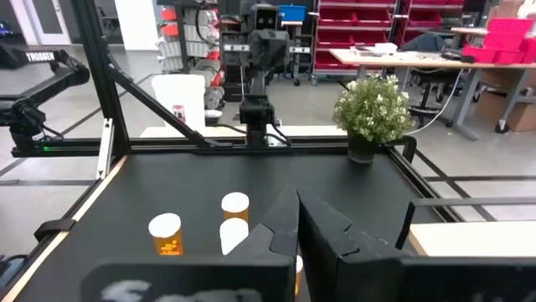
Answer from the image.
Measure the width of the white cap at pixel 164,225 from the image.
4.7 cm.

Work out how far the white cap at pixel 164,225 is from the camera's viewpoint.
41.0 cm.

